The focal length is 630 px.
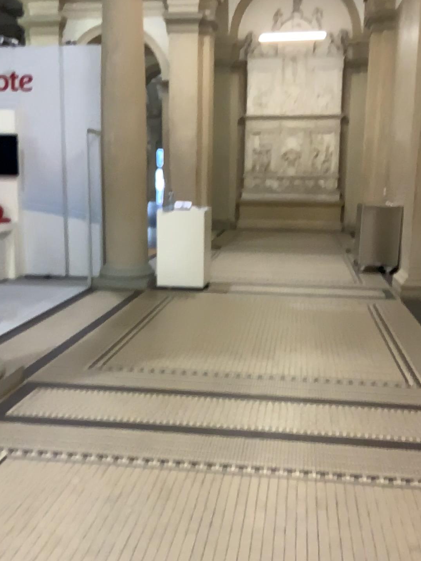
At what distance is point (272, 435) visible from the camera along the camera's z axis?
355cm

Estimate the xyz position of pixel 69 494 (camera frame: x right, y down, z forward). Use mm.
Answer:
(-638, 970, 2870)

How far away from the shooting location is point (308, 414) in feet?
12.7

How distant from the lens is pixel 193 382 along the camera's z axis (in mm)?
4430

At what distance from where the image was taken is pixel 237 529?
2.61m

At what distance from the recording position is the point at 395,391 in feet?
13.9

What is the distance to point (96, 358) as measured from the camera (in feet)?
16.1

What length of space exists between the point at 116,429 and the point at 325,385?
1.53m

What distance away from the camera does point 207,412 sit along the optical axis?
391 cm

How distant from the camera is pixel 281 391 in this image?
427 cm

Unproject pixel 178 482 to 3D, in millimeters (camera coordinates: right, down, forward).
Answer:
(-151, 960, 2997)

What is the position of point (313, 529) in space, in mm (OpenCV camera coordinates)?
(429, 1035, 2611)

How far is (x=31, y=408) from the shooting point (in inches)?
153
